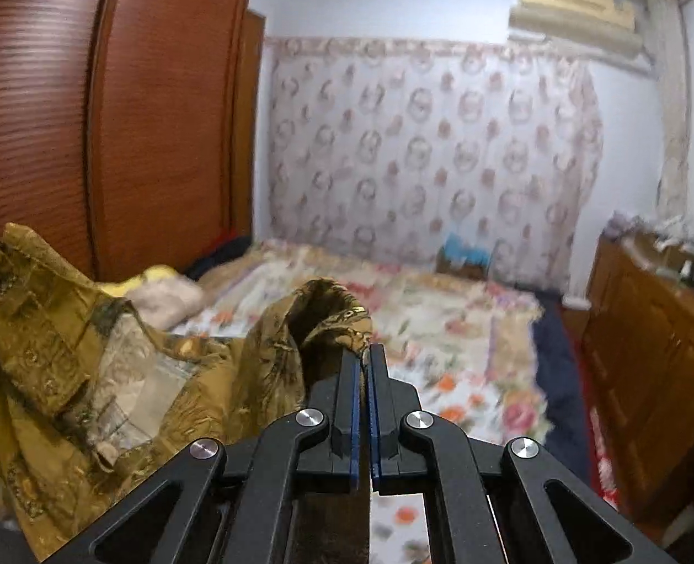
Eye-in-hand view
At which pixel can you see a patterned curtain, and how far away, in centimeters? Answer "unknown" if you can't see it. x=425, y=161, 203 centimetres
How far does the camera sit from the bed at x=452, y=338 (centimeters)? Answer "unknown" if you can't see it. About 109 centimetres from the camera.
